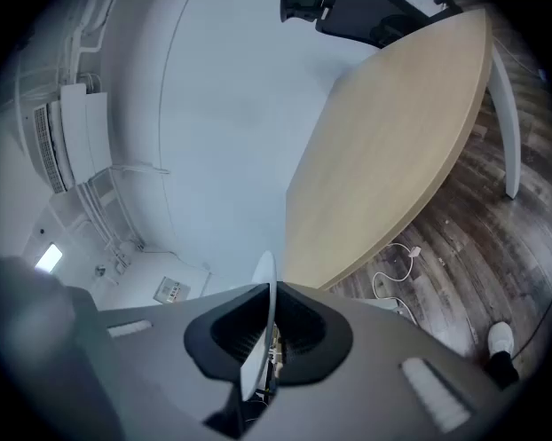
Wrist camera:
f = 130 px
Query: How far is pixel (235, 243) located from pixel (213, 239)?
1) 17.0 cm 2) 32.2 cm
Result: 2
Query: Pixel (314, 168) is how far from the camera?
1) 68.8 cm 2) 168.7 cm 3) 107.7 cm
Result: 1
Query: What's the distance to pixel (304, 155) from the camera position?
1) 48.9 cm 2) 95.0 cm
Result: 2
